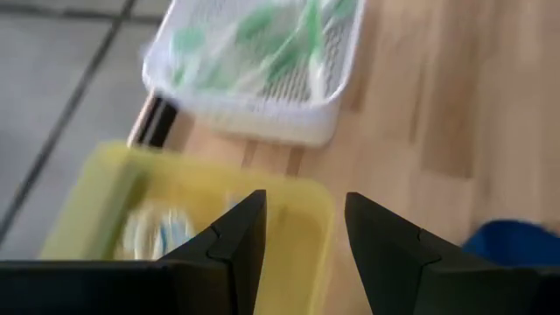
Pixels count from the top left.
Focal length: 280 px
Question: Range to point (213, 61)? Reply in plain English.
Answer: Somewhere near 0.215 m.

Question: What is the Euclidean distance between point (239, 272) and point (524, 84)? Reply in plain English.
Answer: That's roughly 0.288 m.

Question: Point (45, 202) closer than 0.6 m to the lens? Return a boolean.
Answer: False

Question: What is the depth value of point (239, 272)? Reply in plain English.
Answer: 0.065 m.

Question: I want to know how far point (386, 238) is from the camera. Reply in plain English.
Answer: Looks like 0.073 m.

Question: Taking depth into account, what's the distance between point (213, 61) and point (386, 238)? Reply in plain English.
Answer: My estimate is 0.188 m.

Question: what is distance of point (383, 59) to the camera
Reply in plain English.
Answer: Close to 0.270 m.

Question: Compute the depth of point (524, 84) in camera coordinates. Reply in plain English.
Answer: Roughly 0.235 m.

